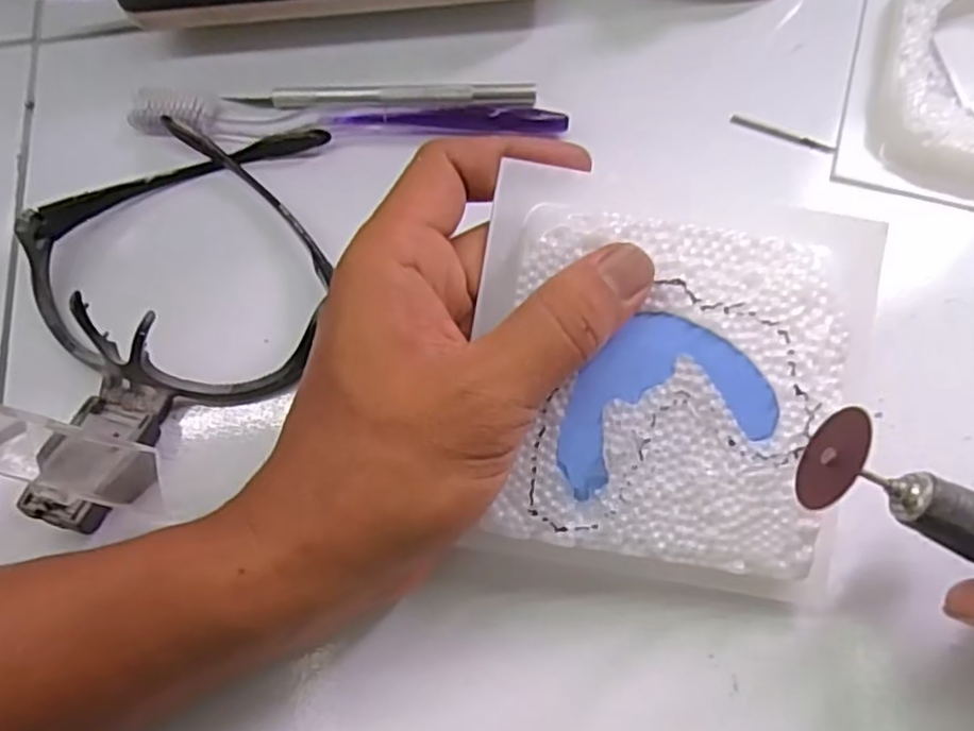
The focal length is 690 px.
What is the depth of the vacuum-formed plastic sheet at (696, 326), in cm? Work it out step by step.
Edge pixels: (688, 183), (622, 575)
Physical size across the view ≈ 12.7 cm
Size in the image = √((688 − 622)² + (575 − 183)²) = 398 px
Depth = focal length × physical size / size in the image = 690 × 12.7 / 398 = 22.0 cm
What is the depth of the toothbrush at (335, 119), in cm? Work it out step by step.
Edge pixels: (128, 113), (569, 127)
Physical size across the view ≈ 18.8 cm
Size in the image = √((569 − 128)² + (127 − 113)²) = 441 px
Depth = focal length × physical size / size in the image = 690 × 18.8 / 441 = 29.4 cm
